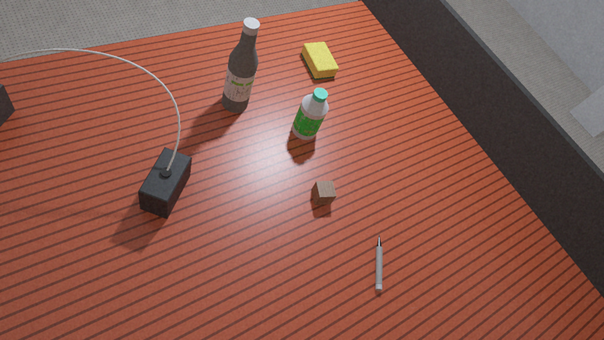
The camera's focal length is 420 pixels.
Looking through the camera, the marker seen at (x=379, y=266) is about 83.9 cm away.
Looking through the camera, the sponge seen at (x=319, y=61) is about 106.1 cm away.
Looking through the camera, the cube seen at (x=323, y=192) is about 86.3 cm away.
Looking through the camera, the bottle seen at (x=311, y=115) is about 89.3 cm away.
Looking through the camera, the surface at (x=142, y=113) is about 88.6 cm away.
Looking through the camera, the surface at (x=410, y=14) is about 116.7 cm away.
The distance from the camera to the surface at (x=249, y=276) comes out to 77.1 cm.
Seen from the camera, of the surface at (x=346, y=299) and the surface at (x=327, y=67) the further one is the surface at (x=327, y=67).
